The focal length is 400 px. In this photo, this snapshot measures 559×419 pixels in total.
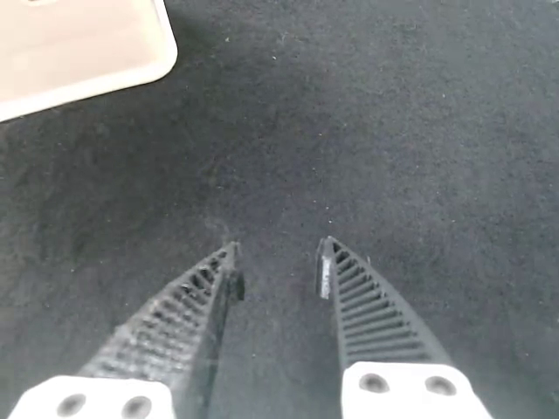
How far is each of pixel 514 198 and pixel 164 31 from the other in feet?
0.625

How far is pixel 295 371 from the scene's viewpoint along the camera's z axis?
0.162 meters

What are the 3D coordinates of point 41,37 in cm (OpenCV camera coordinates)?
(-10.2, -7.3, 17.4)

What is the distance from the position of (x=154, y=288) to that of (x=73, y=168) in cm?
7.5

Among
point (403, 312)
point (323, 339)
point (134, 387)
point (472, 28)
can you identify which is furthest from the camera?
point (472, 28)

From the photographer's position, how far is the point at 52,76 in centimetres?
19.5

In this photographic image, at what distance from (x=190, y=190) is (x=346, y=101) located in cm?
9.2

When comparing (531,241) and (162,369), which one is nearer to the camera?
(162,369)

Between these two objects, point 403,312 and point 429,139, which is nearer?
point 403,312

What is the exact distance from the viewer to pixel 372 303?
0.110 m

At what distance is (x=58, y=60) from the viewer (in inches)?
7.41

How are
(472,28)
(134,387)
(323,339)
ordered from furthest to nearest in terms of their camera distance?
(472,28) > (323,339) > (134,387)

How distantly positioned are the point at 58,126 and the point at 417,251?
187 millimetres

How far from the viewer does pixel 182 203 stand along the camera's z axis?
18.8 cm

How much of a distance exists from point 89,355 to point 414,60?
8.37 inches

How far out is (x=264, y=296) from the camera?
172 mm

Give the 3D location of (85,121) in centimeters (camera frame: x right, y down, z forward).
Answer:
(-9.7, -4.2, 20.5)

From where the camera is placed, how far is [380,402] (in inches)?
3.05

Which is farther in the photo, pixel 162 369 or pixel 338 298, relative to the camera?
pixel 338 298

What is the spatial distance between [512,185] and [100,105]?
0.683 ft

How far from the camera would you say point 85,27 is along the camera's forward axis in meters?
0.177

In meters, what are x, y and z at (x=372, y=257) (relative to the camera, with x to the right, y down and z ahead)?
(0.044, 0.024, 0.177)

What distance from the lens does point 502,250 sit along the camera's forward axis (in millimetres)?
177
